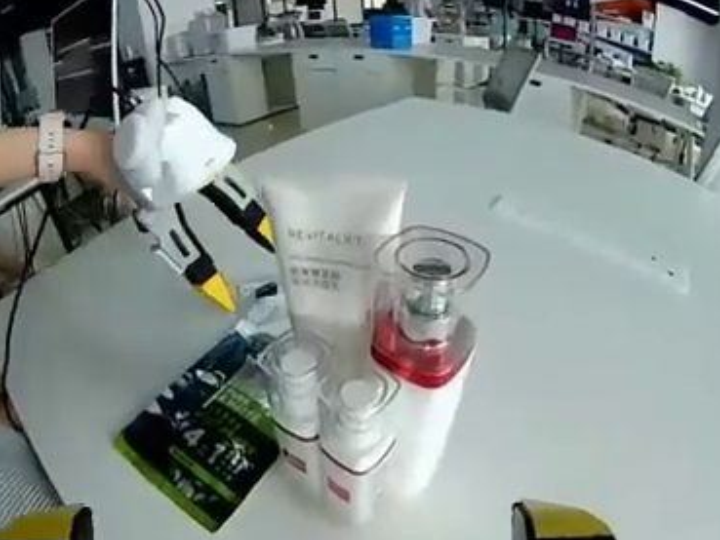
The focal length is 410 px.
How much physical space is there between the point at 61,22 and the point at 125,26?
379.3 cm

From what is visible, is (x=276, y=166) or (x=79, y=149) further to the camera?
(x=276, y=166)

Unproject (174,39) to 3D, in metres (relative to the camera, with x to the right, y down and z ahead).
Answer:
(-1.722, -2.382, 3.346)

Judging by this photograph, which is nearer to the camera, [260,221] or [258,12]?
[260,221]

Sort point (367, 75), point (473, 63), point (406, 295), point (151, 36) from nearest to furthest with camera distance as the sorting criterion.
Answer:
point (406, 295), point (473, 63), point (367, 75), point (151, 36)

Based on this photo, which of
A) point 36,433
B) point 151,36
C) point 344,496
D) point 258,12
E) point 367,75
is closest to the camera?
point 344,496

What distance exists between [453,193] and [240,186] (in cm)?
32.4

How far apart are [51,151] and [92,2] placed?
0.403 m

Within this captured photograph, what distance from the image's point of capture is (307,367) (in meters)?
0.162

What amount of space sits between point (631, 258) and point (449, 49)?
105.25 inches

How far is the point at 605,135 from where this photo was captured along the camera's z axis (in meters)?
3.423

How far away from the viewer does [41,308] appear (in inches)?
14.91

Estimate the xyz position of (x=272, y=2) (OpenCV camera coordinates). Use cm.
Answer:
(-106.9, -384.7, 485.2)

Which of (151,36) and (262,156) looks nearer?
(262,156)

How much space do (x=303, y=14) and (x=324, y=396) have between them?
6097 mm

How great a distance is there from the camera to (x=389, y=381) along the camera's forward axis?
15.6 cm

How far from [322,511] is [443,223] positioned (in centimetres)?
37.0

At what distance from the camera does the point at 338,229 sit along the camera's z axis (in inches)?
6.38

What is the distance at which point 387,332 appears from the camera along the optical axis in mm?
161

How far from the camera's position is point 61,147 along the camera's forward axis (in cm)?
26.0

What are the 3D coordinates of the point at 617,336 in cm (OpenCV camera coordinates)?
(25.0, 5.3, 33.7)

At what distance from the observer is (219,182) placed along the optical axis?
1.093 feet

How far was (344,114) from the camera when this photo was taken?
113.69 inches
